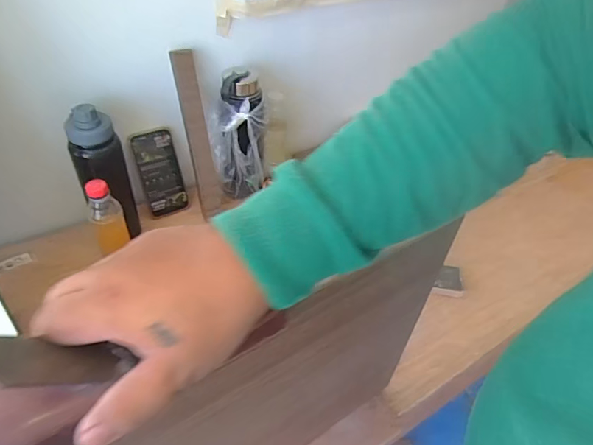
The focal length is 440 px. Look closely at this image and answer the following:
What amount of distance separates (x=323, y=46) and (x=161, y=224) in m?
0.498

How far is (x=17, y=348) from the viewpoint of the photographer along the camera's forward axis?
0.703 feet

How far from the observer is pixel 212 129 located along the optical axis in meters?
0.797

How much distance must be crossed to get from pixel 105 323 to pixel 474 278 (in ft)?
2.373

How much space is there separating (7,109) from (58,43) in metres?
0.160

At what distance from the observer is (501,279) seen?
2.656ft

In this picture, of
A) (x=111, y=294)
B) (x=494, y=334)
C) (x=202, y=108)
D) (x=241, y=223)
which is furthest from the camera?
(x=202, y=108)

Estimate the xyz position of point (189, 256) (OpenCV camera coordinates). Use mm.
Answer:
(-59, 18, 240)

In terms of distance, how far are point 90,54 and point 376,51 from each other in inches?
23.40

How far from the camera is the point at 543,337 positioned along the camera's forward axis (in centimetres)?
27.1

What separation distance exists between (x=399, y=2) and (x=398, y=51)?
11.2cm

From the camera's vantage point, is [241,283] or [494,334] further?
[494,334]

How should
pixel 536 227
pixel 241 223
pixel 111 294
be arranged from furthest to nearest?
pixel 536 227, pixel 241 223, pixel 111 294

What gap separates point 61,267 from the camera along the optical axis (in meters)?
0.772

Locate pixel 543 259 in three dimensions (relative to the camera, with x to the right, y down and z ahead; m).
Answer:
(0.487, 0.073, 0.860)

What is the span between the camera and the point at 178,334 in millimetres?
219

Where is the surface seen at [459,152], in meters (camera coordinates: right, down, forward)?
(0.094, -0.041, 0.252)

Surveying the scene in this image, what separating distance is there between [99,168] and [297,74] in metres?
0.464

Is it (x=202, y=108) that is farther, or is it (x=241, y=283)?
(x=202, y=108)

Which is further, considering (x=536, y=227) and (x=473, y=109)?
(x=536, y=227)

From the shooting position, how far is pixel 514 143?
0.260 m

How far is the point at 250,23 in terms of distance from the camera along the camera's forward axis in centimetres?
78.3

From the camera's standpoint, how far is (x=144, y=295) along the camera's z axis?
0.725 ft
